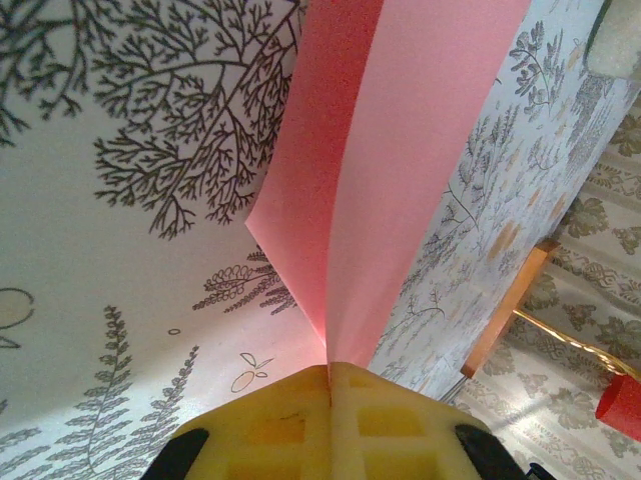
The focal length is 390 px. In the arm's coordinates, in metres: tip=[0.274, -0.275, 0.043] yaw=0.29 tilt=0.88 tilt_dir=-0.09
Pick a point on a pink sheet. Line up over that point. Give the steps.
Pink sheet: pixel (371, 145)
Going straight down, the gripper lands at: (256, 321)
Offset right in the picture ≈ 0.040 m
Offset up in the picture ≈ 0.039 m
Picture right, in the arm's axes = (cos(yaw), sin(yaw)) = (cos(0.29), sin(0.29)) = (0.958, 0.286)
Picture up, in the arm's axes = (-sin(yaw), cos(yaw)) = (-0.286, 0.958)
Move = offset right * picture right + offset up * picture up = 0.040 * (0.958, 0.286) + 0.039 * (-0.286, 0.958) = (0.027, 0.049) m
Target = tip + move = (0.274, -0.275) + (0.027, 0.049) = (0.301, -0.226) m
Distance to move = sqrt(0.027^2 + 0.049^2) = 0.056 m
Lined up before the move (within 0.02 m)? 0.056 >= 0.02, so no
